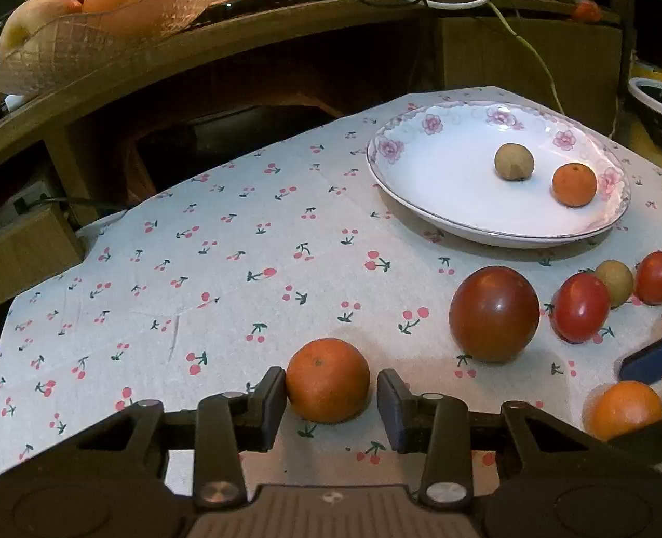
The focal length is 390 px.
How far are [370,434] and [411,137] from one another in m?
0.223

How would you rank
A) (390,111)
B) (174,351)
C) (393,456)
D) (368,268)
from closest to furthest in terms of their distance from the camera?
(393,456) → (174,351) → (368,268) → (390,111)

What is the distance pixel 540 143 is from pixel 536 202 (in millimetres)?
77

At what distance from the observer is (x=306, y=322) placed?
0.197 meters

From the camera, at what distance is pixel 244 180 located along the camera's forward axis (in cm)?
31.3

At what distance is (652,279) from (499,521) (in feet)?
0.619

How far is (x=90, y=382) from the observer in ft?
0.598

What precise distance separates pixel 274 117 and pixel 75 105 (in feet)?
0.728

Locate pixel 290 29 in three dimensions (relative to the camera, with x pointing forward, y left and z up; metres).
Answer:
(0.292, 0.035, 0.210)

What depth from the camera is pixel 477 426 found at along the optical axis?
91 millimetres

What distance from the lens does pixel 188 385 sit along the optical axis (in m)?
0.177

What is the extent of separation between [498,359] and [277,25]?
30.1 cm

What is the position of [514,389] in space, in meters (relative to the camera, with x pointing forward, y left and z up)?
(0.152, -0.082, -0.053)

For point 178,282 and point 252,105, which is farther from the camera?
point 252,105

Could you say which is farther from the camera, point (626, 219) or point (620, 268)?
point (626, 219)

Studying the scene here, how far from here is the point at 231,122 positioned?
0.399m

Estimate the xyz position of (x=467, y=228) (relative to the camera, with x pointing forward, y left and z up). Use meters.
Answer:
(0.182, -0.067, 0.020)

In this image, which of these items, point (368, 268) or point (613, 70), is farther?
point (613, 70)

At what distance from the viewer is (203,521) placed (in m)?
0.048

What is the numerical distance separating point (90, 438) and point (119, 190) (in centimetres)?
33.1

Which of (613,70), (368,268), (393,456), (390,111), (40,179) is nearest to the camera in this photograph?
(393,456)

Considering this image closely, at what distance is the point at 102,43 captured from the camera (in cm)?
21.3

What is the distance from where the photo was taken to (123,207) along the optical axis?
304 millimetres
